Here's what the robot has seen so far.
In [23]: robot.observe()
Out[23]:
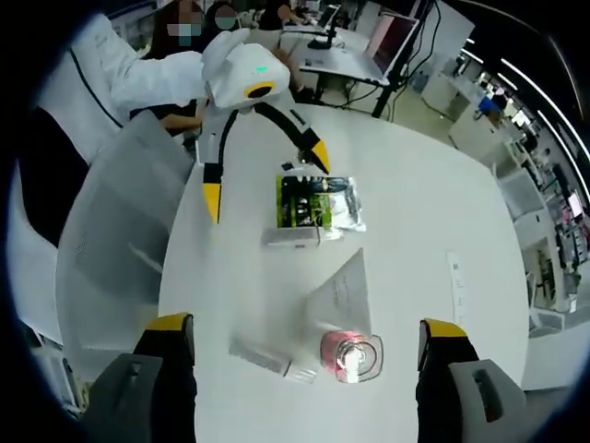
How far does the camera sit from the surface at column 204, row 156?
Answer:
6.9 in or so.
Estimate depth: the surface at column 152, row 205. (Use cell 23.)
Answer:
Roughly 11.5 in.
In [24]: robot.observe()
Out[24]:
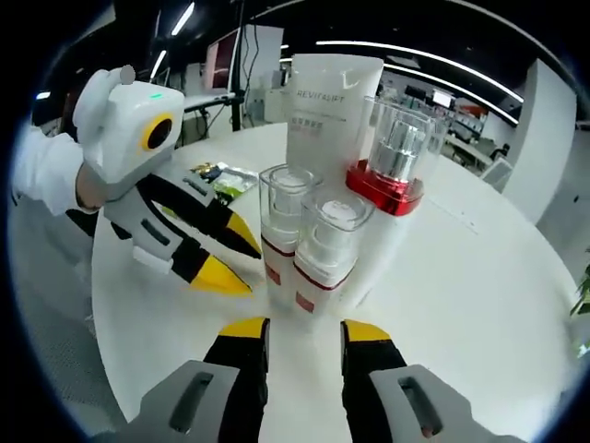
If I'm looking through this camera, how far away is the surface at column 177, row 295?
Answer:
That's 6.2 in.
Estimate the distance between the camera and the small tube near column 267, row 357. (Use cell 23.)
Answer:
It's roughly 8.5 in from the lens.
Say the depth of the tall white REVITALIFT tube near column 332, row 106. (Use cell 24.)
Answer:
Looks like 3.4 in.
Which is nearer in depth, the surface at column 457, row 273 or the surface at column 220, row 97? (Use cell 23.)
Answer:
The surface at column 220, row 97.
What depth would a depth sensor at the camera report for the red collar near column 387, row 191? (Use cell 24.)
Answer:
Estimated at 3.2 in.
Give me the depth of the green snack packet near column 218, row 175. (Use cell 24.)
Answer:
12.7 in.
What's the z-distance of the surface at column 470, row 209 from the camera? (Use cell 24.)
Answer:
Close to 14.2 in.
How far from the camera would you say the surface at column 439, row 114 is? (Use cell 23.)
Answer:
I'd say 98.7 in.
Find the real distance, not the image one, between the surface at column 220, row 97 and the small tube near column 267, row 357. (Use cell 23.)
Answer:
Around 12.0 in.
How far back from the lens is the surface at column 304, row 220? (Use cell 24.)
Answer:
Around 3.6 in.
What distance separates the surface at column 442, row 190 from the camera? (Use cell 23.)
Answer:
The depth is 17.6 in.
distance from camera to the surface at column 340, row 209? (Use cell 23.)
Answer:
It's roughly 14.0 in from the lens.
